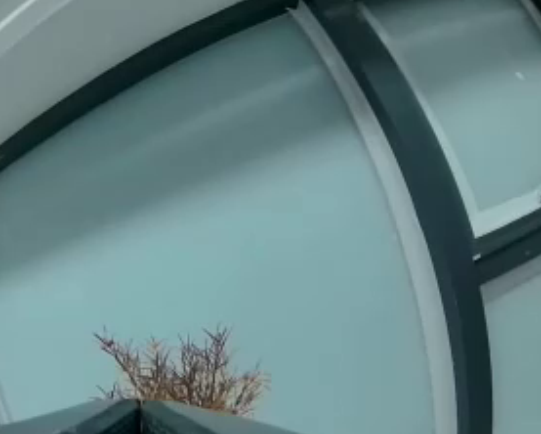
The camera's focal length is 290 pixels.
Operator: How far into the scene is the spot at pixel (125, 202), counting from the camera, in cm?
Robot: Approximately 79.3 cm.
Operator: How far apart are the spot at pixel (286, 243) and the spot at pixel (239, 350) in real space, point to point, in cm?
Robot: Approximately 30.8 cm.
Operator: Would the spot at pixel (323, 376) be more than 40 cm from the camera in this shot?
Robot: Yes.
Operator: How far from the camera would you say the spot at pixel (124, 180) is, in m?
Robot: Approximately 0.802 m.
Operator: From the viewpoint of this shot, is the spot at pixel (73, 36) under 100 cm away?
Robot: Yes.
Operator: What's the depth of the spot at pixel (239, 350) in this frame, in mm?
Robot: Approximately 750 mm.
